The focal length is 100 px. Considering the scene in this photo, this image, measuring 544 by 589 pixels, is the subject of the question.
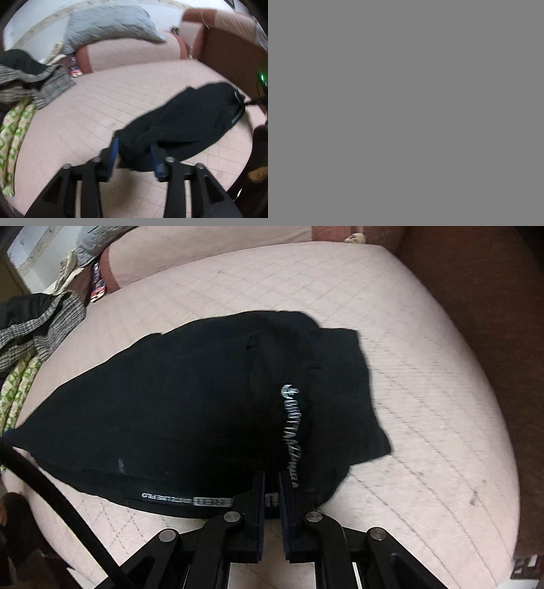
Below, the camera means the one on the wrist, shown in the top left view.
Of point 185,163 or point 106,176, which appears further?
point 185,163

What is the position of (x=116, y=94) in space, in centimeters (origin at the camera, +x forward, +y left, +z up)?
(36.3, 6.0, 6.6)

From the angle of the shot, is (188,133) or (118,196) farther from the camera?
(188,133)

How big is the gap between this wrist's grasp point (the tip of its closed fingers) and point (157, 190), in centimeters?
11.6

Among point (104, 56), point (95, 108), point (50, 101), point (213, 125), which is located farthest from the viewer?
point (104, 56)

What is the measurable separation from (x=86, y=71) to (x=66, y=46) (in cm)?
22.5

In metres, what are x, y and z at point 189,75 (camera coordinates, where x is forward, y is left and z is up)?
(0.449, -0.291, 0.190)

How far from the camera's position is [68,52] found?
458 mm

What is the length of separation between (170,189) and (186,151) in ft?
0.534

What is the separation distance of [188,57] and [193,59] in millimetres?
56

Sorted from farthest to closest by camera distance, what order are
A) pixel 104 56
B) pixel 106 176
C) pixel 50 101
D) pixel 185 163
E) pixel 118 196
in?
pixel 104 56 → pixel 50 101 → pixel 185 163 → pixel 118 196 → pixel 106 176

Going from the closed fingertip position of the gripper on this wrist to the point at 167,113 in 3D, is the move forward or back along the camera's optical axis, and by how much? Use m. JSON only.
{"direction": "forward", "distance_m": 0.110}

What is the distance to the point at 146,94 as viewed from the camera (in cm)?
35.0

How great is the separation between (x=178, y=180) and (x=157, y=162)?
2.6 cm

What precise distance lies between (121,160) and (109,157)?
11.6cm

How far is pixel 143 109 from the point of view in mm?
300

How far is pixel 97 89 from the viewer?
0.403 metres

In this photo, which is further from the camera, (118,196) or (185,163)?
(185,163)

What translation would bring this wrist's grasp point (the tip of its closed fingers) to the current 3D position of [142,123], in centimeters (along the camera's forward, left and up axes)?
(10.7, -2.2, 1.1)

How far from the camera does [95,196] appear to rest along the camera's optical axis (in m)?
0.041

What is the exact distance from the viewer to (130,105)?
0.317 m

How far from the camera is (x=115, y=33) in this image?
471 mm

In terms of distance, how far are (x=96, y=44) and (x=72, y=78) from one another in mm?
250

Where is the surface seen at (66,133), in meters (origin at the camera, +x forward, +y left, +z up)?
(0.248, 0.191, -0.059)

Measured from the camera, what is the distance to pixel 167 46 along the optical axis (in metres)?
0.573

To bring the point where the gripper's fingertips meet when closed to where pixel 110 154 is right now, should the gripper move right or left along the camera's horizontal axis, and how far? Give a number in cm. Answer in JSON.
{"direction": "left", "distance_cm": 1.9}

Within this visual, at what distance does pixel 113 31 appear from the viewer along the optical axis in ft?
1.498
